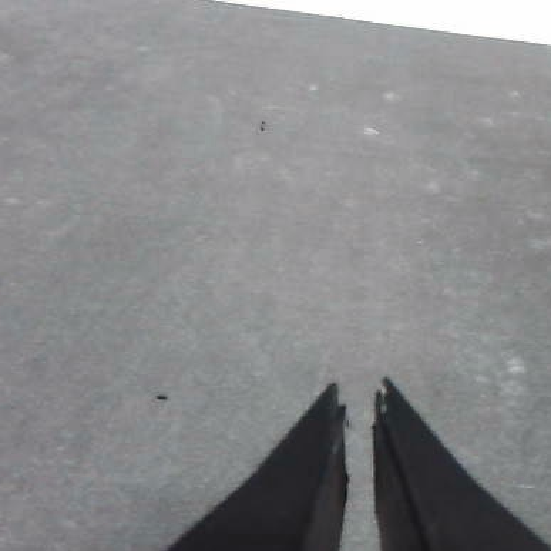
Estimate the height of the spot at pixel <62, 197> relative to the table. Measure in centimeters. 0.0
